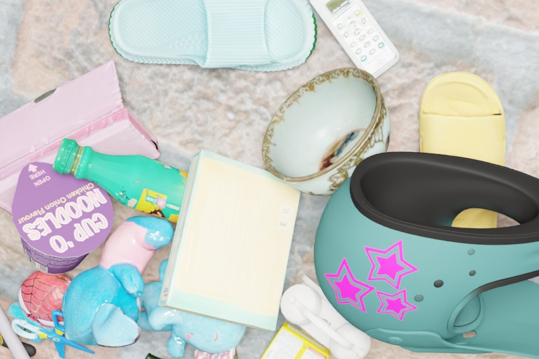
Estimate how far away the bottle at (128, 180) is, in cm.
76.7
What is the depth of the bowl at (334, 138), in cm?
72.9
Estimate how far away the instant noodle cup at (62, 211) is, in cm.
80.0
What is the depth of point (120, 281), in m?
0.711
